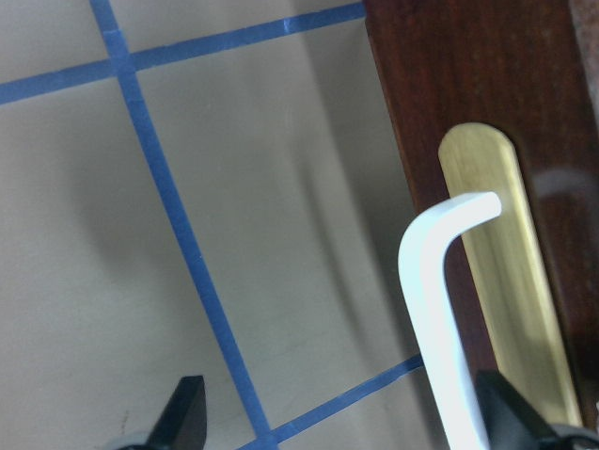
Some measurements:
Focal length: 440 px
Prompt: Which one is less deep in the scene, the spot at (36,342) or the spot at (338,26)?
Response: The spot at (36,342).

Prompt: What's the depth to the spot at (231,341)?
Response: ~0.265m.

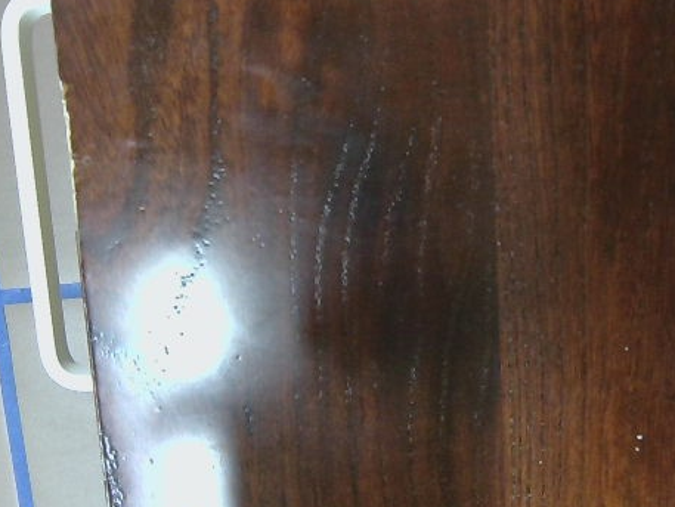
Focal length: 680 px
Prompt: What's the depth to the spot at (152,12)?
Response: ~0.237m.

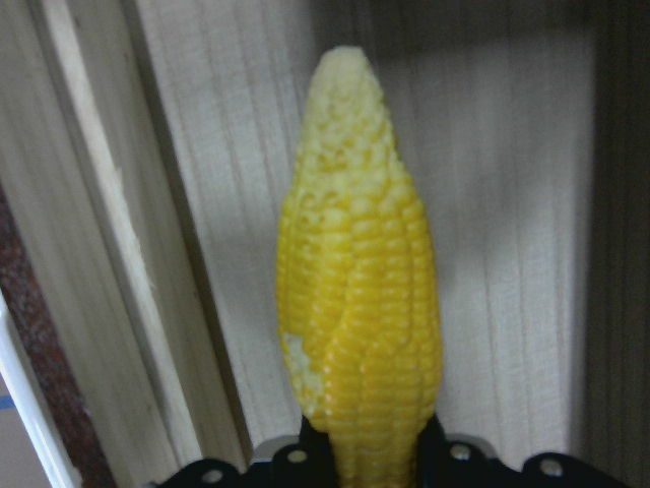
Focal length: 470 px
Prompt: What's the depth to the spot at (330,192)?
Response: ~0.111m.

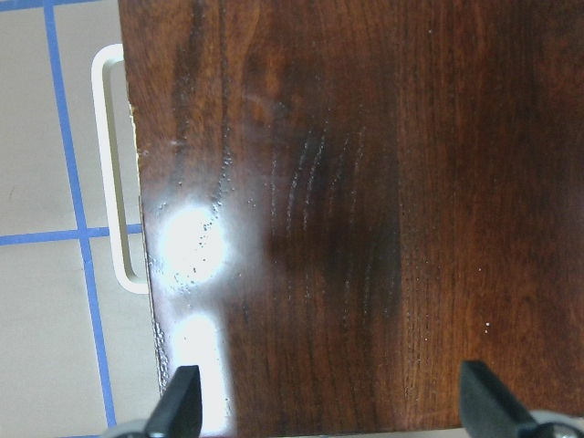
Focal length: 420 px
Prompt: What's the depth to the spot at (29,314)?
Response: ~0.469m.

